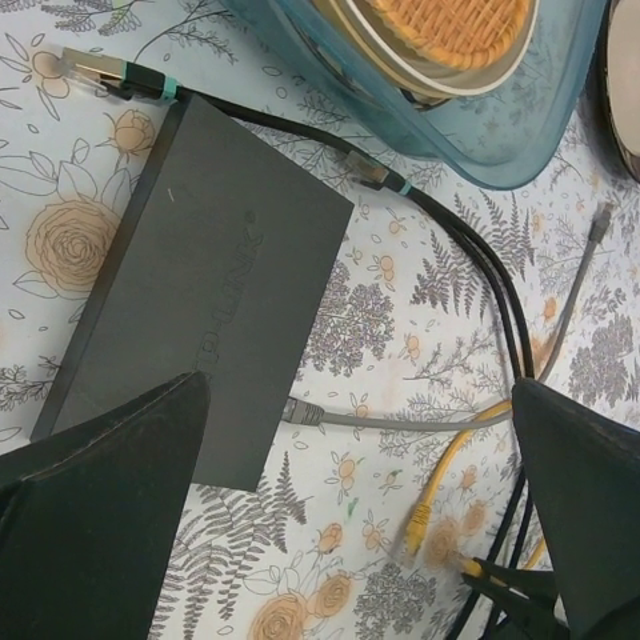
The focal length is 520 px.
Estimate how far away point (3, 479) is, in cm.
7.4
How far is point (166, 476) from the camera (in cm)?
11.9
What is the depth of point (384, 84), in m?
0.220
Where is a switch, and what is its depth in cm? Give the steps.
Pixel: (202, 320)
Opposite edges: (104, 262), (304, 346)
Size in the image = √((304 − 104)² + (346 − 262)²) = 217 px
True size ≈ 10.0 cm
Depth = focal length × true size / size in the image = 520 × 10.0 / 217 = 24.0 cm
